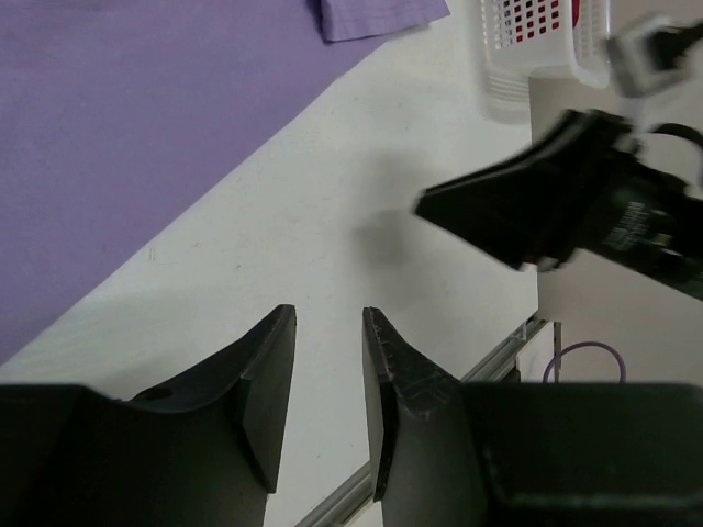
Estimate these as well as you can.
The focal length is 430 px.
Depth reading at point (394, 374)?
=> 86 millimetres.
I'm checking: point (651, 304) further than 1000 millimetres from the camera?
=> No.
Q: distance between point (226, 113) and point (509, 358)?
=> 529 millimetres.
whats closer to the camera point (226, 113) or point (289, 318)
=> Point (289, 318).
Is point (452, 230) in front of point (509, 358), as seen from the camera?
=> Yes.
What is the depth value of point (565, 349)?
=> 784 millimetres.
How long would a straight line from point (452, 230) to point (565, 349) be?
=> 620 millimetres.
